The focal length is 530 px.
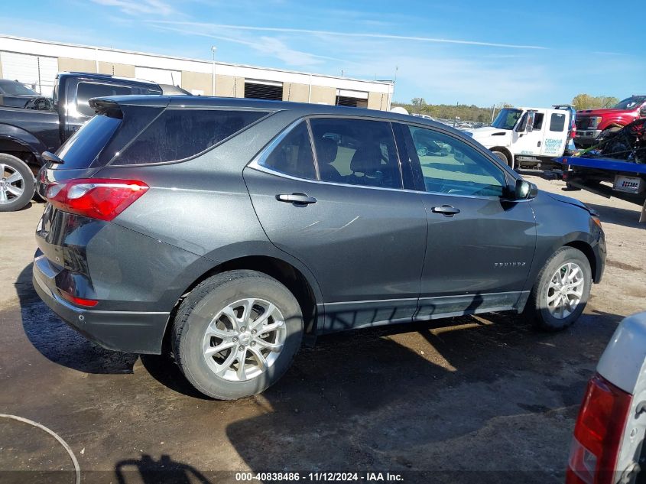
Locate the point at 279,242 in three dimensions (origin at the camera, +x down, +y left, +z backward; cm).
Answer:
(0, 26, -320)

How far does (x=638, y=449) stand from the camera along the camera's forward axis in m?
1.58

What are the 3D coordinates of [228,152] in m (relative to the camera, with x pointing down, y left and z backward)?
(-0.53, 0.57, -3.17)

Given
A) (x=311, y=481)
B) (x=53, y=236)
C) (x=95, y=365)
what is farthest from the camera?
(x=95, y=365)

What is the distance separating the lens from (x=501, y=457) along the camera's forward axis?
2.89 m

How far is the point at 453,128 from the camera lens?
14.1ft

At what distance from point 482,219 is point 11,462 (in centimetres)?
330

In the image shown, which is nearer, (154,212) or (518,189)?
(154,212)

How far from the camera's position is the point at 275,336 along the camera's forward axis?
3.36m

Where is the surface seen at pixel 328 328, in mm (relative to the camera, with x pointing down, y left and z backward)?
(580, -36, -3566)

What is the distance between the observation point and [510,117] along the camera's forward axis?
62.1 feet

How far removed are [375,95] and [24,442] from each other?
1765 inches

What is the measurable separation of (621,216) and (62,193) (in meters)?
11.7

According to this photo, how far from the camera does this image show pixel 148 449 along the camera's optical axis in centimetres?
280

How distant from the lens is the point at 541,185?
1673 centimetres

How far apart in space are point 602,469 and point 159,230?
2.29 m

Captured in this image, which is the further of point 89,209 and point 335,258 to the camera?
point 335,258

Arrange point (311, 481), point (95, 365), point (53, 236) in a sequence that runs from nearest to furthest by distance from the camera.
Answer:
point (311, 481) → point (53, 236) → point (95, 365)

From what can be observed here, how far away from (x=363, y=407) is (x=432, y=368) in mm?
815

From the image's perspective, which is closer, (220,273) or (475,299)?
(220,273)

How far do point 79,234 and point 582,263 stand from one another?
13.3 feet

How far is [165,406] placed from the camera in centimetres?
322

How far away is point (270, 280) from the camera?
3.23 meters
